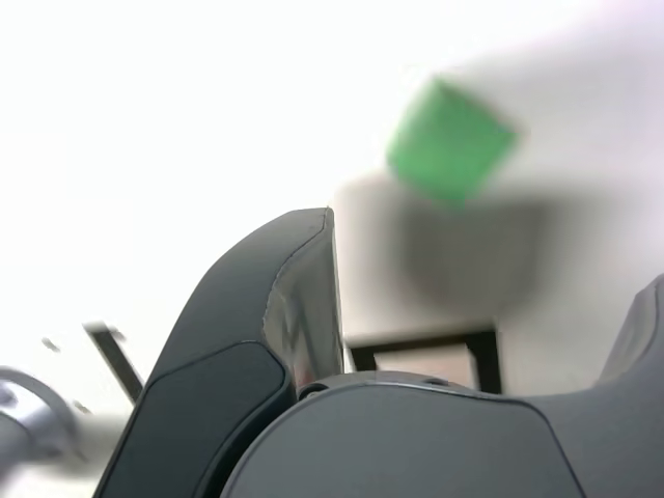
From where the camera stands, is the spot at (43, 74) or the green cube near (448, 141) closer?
green cube near (448, 141)
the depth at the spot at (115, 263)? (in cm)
27.0
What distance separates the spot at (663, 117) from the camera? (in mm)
188
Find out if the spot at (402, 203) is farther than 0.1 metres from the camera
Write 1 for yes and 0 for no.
1
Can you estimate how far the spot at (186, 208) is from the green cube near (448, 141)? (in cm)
15.7
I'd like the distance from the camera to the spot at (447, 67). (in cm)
19.2
